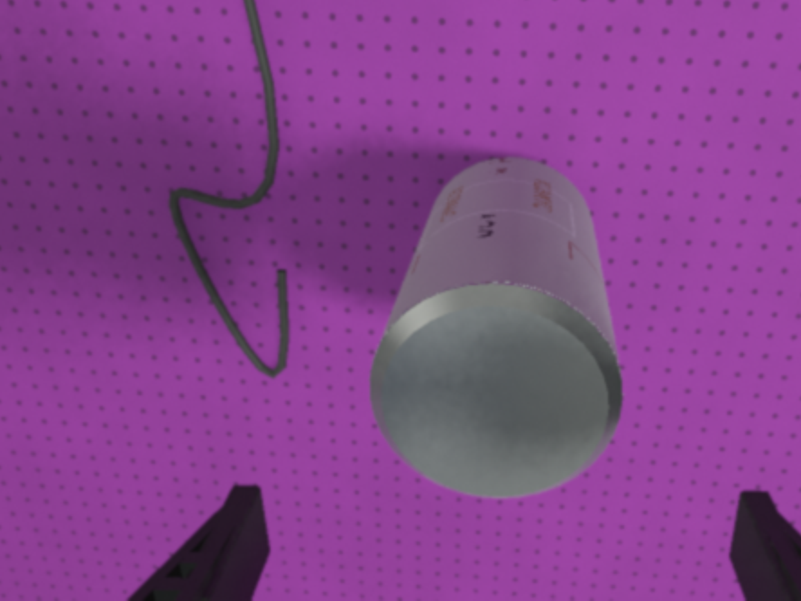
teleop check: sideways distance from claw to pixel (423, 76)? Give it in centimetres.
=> Left by 2.9 cm
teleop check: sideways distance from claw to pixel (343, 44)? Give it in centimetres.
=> Left by 5.8 cm
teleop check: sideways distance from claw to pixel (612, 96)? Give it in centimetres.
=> Right by 4.1 cm
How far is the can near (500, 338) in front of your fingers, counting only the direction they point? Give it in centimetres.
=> 4.2 cm
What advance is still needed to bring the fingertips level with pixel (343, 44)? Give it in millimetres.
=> 166 mm
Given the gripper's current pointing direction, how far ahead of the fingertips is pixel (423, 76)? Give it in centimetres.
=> 16.5 cm
